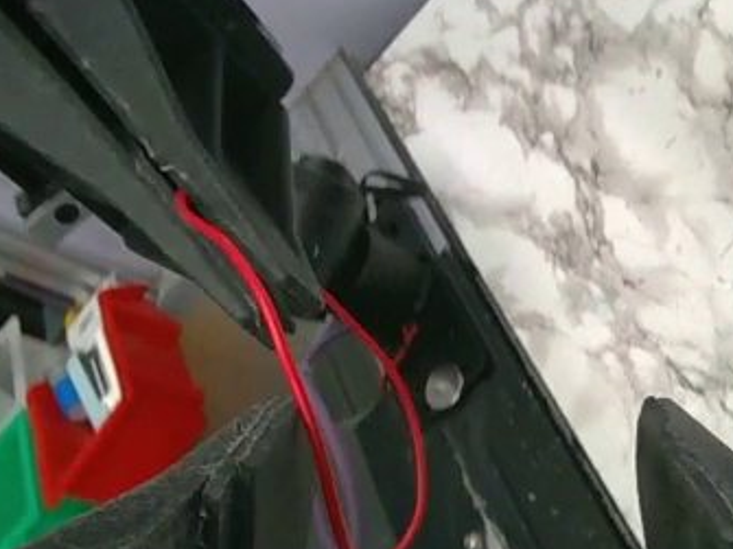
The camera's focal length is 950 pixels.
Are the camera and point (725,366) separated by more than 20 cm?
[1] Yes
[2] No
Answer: [1]
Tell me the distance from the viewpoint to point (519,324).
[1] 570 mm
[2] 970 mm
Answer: [1]
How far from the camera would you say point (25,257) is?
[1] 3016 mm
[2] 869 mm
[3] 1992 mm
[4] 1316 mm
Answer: [2]
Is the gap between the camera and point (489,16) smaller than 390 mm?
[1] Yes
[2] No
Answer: [2]
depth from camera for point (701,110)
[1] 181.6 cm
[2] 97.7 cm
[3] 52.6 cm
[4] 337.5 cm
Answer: [3]
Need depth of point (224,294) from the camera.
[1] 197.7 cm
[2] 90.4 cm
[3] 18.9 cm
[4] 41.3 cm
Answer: [3]
